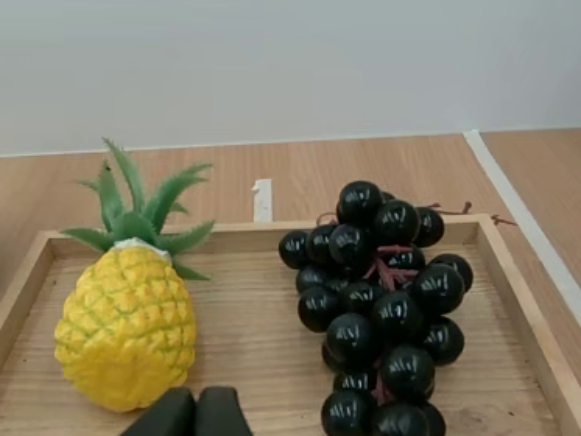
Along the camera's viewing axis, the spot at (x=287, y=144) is 48.7 cm out.
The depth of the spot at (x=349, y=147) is 48.0 cm.
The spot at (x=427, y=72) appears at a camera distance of 46.5 cm.
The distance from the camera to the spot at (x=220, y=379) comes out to 27.1 cm.
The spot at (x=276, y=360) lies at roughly 28.1 cm from the camera.
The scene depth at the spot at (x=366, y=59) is 45.7 cm.
